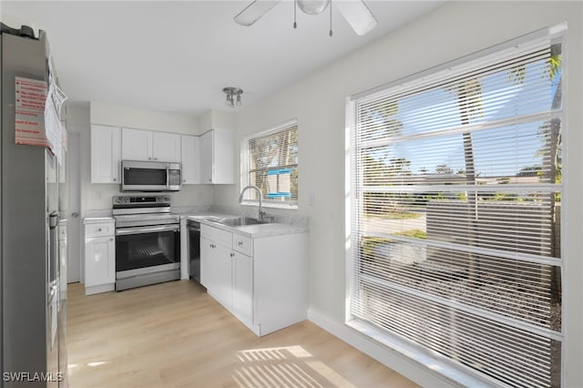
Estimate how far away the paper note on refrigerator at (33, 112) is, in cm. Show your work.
Opposite edges: (31, 78), (31, 145)
Actual span: about 19.9 cm
Apparent span = 145 - 78 = 67 px
Focal length: about 290 px
Depth = focal length * actual span / apparent span = 290 * 19.9 / 67 = 86.1 cm
